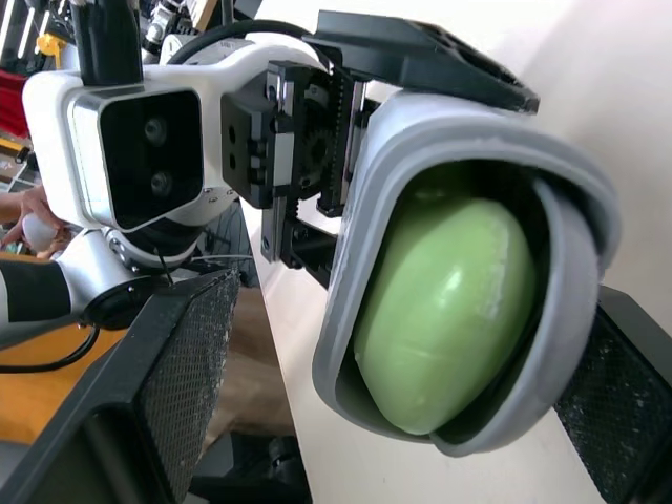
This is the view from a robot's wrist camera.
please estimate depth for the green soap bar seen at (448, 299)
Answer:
5.9 centimetres
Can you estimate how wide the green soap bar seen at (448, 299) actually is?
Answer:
2.5 centimetres
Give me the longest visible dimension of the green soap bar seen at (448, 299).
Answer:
4.1 centimetres
